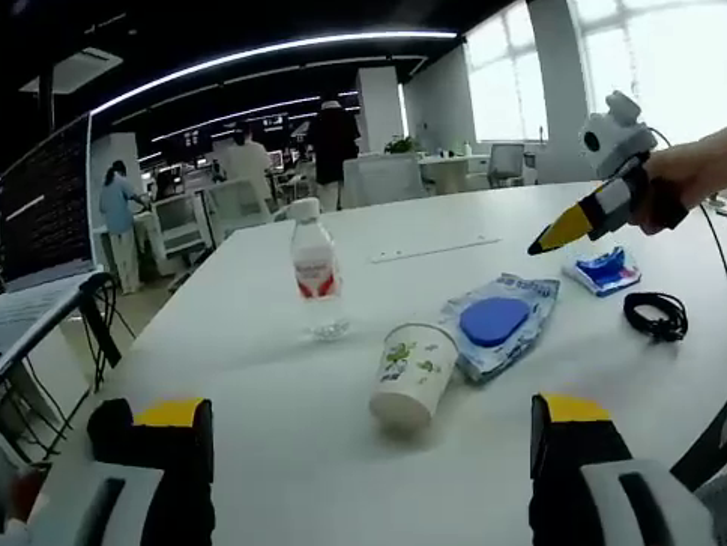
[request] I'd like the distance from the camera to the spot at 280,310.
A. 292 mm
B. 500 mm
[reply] B
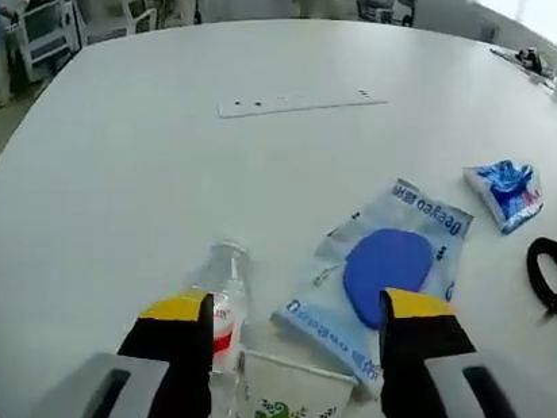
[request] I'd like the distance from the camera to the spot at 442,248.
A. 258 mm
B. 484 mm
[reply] A
